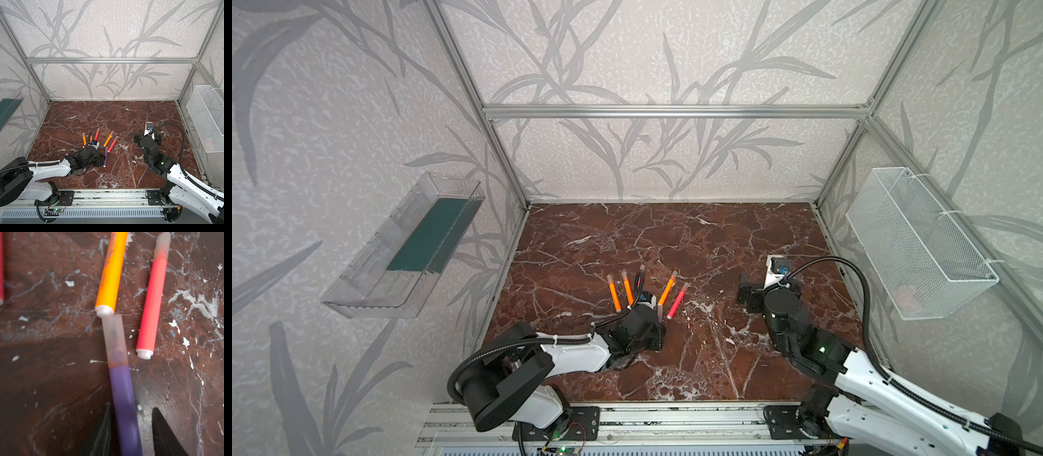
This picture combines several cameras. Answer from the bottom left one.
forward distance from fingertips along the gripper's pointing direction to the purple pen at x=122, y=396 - 0.006 m
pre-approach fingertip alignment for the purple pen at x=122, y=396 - Left 0.005 m, up 0.013 m
